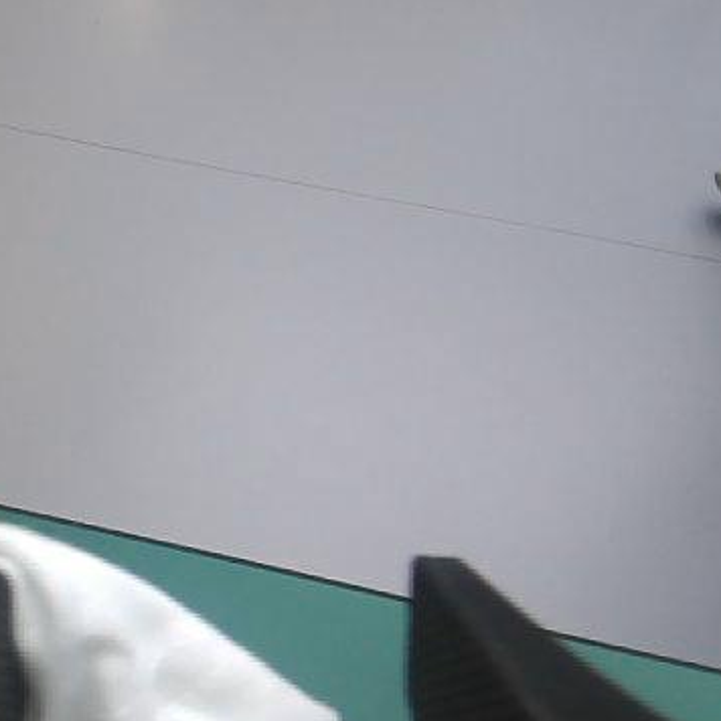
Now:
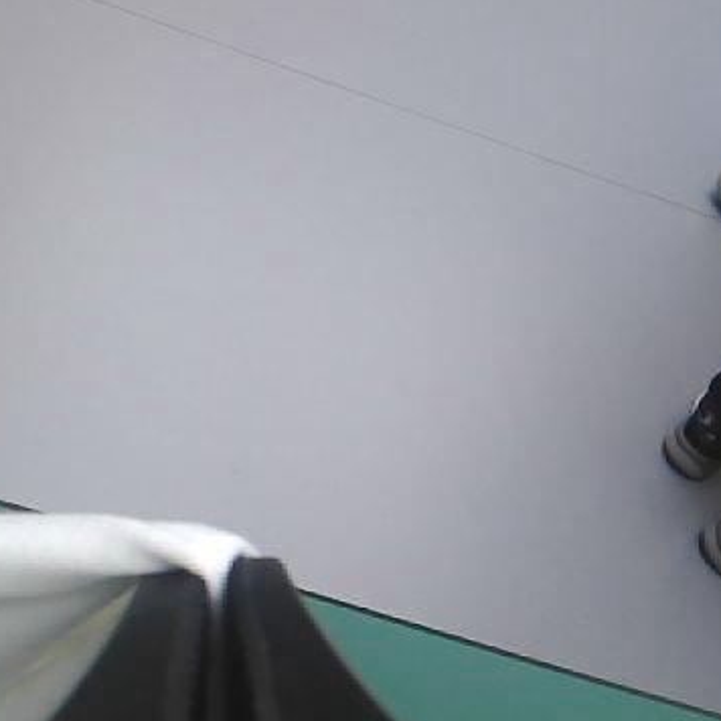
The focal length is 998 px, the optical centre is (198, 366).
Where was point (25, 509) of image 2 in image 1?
[222, 558]
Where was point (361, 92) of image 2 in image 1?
[511, 162]
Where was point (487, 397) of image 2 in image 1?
[700, 431]
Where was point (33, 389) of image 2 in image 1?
[218, 447]
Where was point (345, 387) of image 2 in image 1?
[540, 429]
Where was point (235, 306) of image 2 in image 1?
[412, 360]
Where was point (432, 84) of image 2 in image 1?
[584, 148]
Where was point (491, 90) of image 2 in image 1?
[647, 147]
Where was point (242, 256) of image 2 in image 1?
[412, 315]
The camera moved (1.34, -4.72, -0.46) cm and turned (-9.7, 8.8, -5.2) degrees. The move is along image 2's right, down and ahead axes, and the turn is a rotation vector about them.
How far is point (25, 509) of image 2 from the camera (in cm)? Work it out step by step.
Same point in image 1: (222, 558)
Lens distortion: small
Without the rotation = (222, 558) rotated by (9.7, -8.8, 5.2) degrees = (59, 382)
Disparity in y = 382 − 509 = -127 px
Pixels from centre = 382 − 366 = 16 px
Depth = (focal length × move down − pixels from centre × move ahead) ÷ disparity = (998 × (-4.72) − 16 × (-0.46)) ÷ (-127) = (-4710.56 − (-7.36)) ÷ (-127) = -4703.2 ÷ (-127) = 37.0 cm
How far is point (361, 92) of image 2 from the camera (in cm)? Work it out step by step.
Same point in image 1: (511, 162)
Lens distortion: small
Without the rotation = (511, 162) rotated by (9.7, -8.8, 5.2) degrees = (385, 13)
Disparity in y = 13 − 92 = -79 px
Pixels from centre = 13 − 366 = -353 px
Depth = (focal length × move down − pixels from centre × move ahead) ÷ disparity = (998 × (-4.72) − (-353) × (-0.46)) ÷ (-79) = (-4710.56 − 162.38) ÷ (-79) = -4872.94 ÷ (-79) = 61.7 cm
